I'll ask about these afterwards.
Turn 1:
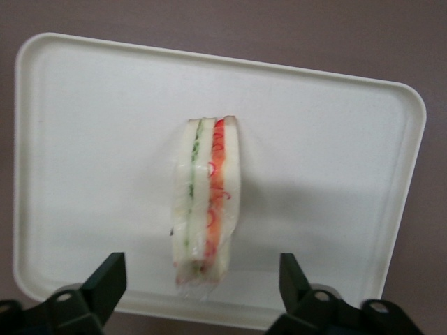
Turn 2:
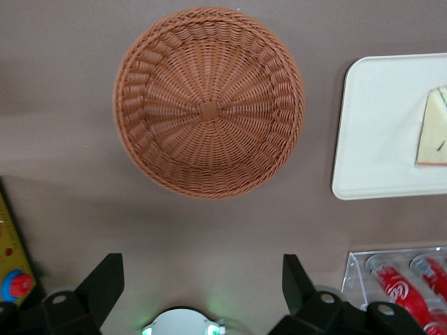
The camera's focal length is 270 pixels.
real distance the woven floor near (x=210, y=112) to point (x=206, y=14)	147 mm
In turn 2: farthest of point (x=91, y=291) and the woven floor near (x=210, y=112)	The woven floor near (x=210, y=112)
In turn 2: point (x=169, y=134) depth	470 mm
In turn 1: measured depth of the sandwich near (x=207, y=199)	204 mm
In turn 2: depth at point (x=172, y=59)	421 mm
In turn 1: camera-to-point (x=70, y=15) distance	249 mm
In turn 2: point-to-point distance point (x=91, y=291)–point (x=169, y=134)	377 mm
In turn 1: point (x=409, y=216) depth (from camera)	275 mm
